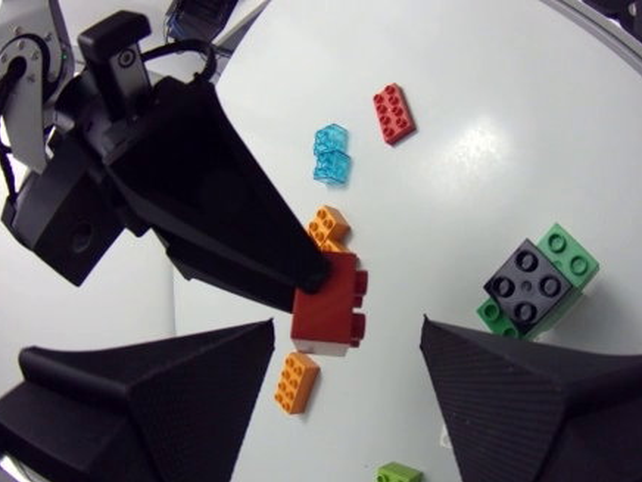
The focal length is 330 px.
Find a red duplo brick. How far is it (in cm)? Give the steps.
Location: (326, 322)
Opposite edges: (326, 341), (336, 253)
Size in the image = sqrt((336 - 326)^2 + (341 - 253)^2) = 89 px
True size: about 2.9 cm
Distance = focal length * true size / size in the image = 330 * 2.9 / 89 = 10.8 cm
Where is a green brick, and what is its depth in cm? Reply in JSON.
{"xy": [398, 478], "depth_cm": 20.9}
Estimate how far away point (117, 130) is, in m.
0.09
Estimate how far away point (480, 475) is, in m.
0.07
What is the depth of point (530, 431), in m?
0.05
